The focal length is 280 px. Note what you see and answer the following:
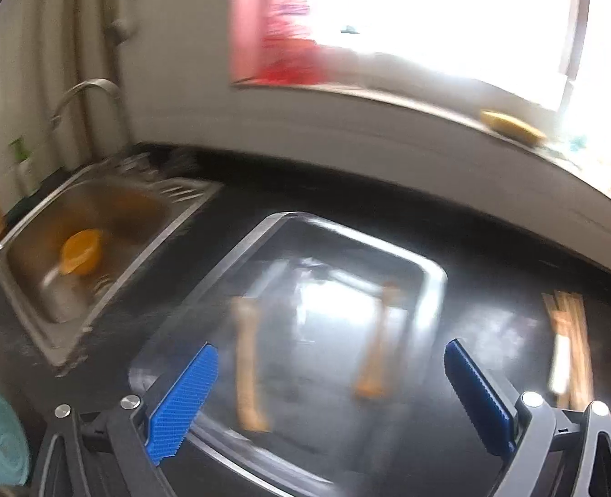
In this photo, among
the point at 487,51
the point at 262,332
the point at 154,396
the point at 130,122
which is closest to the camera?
the point at 154,396

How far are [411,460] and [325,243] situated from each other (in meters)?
0.260

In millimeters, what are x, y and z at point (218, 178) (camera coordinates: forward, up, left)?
(500, 133, 166)

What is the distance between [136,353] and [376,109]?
0.445 metres

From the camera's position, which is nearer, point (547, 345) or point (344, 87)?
point (547, 345)

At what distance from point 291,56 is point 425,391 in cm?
49.1

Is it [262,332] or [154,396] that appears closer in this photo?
[154,396]

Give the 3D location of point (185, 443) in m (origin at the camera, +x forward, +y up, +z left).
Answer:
(0.185, -0.168, 0.110)

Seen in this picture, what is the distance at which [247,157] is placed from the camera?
0.497 metres

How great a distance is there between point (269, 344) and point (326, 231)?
0.492 feet

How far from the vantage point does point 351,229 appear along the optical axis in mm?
406

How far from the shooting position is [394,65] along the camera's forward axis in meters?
0.378

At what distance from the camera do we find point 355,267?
335 millimetres

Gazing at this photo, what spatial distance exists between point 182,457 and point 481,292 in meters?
0.399

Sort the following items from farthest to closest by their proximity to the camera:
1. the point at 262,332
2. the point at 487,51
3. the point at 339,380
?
the point at 487,51, the point at 262,332, the point at 339,380

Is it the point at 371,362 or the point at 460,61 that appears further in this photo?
the point at 460,61

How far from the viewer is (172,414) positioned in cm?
7.2

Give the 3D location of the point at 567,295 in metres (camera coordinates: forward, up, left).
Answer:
(0.318, -0.074, -0.449)

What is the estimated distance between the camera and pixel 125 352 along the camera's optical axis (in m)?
0.244

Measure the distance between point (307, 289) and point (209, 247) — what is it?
150 millimetres

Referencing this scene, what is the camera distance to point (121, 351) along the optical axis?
0.802 ft

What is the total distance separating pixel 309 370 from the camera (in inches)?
9.71

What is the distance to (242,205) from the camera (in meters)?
0.439
